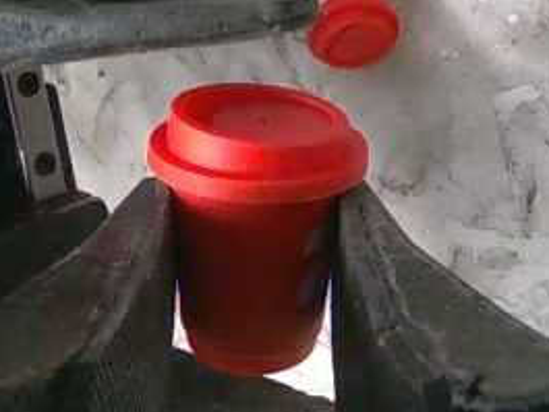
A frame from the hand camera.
Q1. Tell me by how much point (407, 61) is farther from the camera than point (475, 328). [millimeters]
A1. 236 mm

Q2. Tell me by how much point (500, 36) is farther from the camera than point (402, 394). [millimeters]
A2. 237 mm

Q3. Tell me by how much point (342, 121) is farther from the camera than point (382, 321). [millimeters]
A3. 54 mm

Q4. Measure point (475, 328) to point (407, 61), straight line. [millimeters]
A4. 249 mm

Q5. What depth would a depth sensor at the camera report for point (305, 133)? [millimeters]
A5. 132 mm

Q6. How far is point (305, 133) away from point (500, 36)? [millimeters]
A6. 192 mm

Q7. Distance, point (402, 394) to point (342, 121)? [millimeters]
A7. 81 mm

